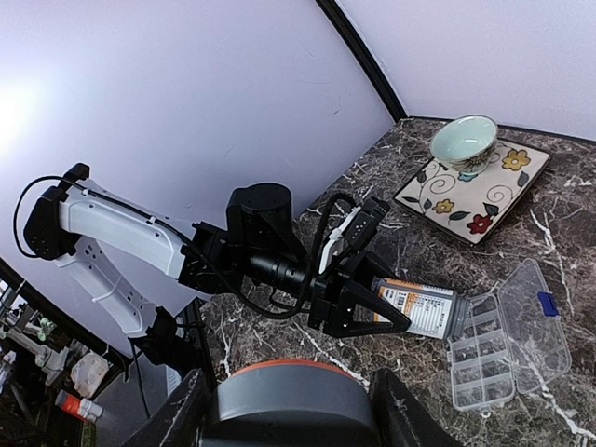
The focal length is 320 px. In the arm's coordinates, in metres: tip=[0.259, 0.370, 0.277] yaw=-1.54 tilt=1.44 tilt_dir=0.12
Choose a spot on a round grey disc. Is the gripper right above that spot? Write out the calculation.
Round grey disc: at (293, 401)
Where the gripper would land: (290, 386)
Offset right in the image ≈ 0.011 m
Offset up in the image ≈ -0.013 m
Image right, in the arm's axes = (cos(yaw), sin(yaw)) = (cos(-1.54), sin(-1.54)) = (0.031, -1.000)
Image up, in the arm's axes = (-sin(yaw), cos(yaw)) = (1.000, 0.031)
Move = offset right × image right + offset up × image up = 0.011 × (0.031, -1.000) + (-0.013) × (1.000, 0.031) = (-0.013, -0.011) m
Target = tip + move = (0.259, 0.370) + (-0.013, -0.011) = (0.246, 0.359) m
Length of the move = √((-0.013)² + (-0.011)²) = 0.017 m
Lined up (within 0.02 m)? 0.017 < 0.02, so yes
